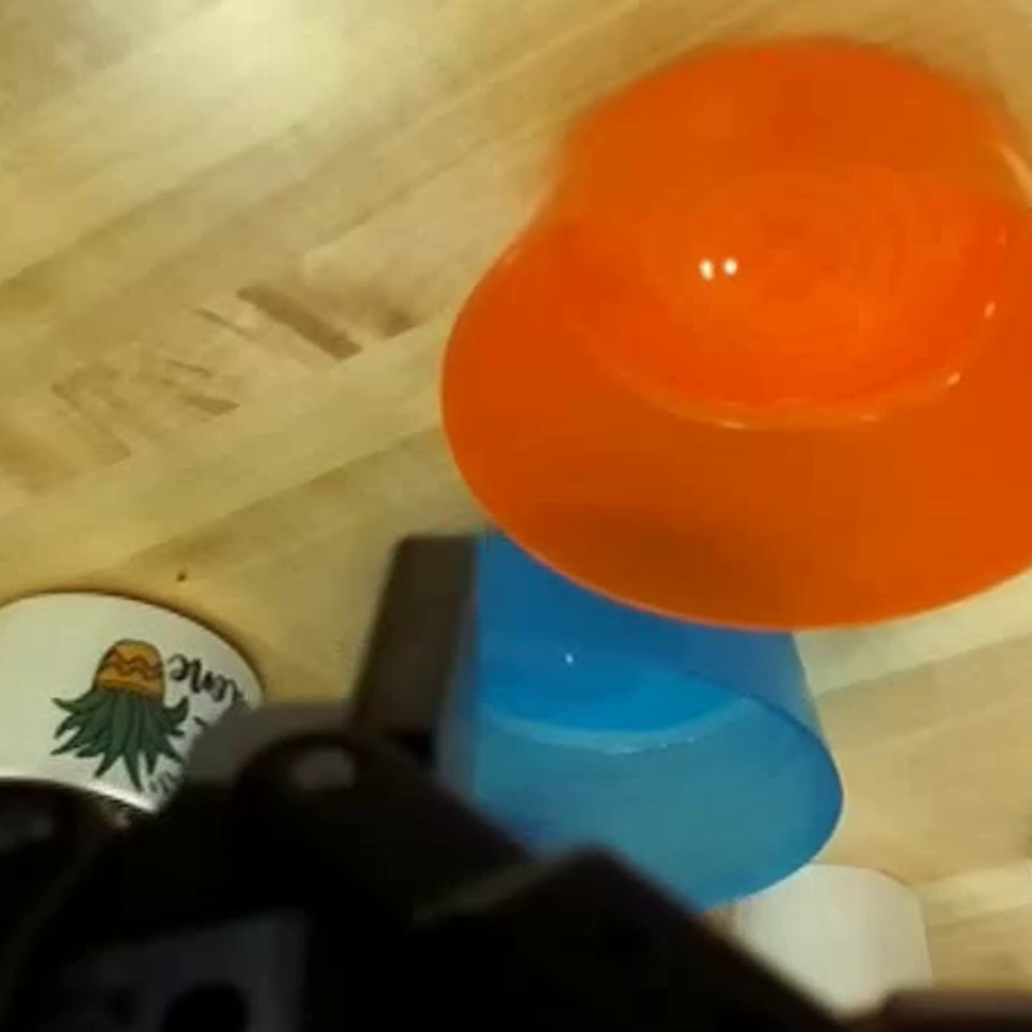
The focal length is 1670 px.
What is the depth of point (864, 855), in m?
0.494
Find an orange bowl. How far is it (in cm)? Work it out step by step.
Pixel: (799, 364)
Edges: (610, 101), (931, 605)
Size in the image = sqrt((931 - 610)^2 + (605 - 101)^2) = 598 px
Actual size ≈ 11.4 cm
Depth = focal length * actual size / size in the image = 1670 * 11.4 / 598 = 31.8 cm
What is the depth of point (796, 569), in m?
0.327
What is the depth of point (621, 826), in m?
0.441
